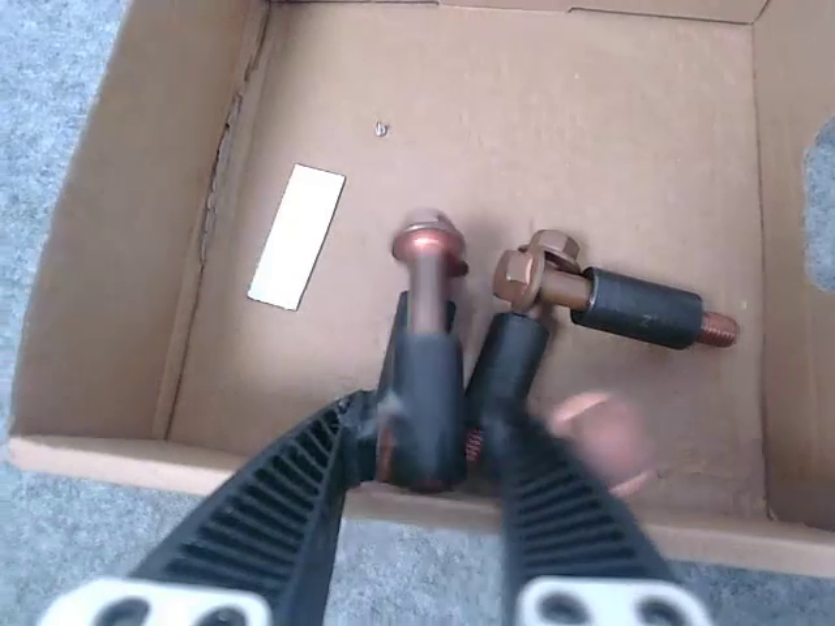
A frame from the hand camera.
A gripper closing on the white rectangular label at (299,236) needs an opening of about 2cm.
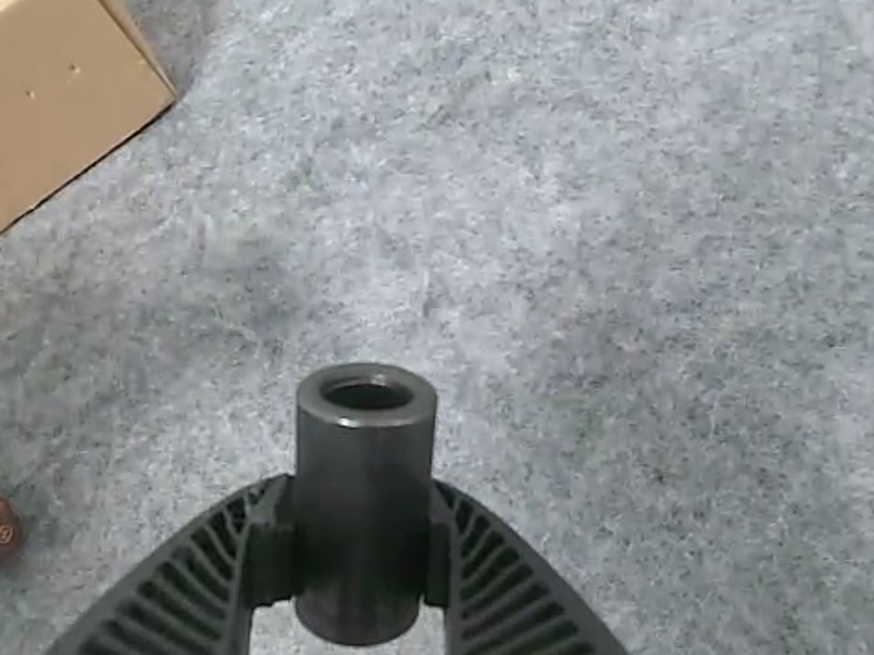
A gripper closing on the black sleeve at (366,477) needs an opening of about 2cm.
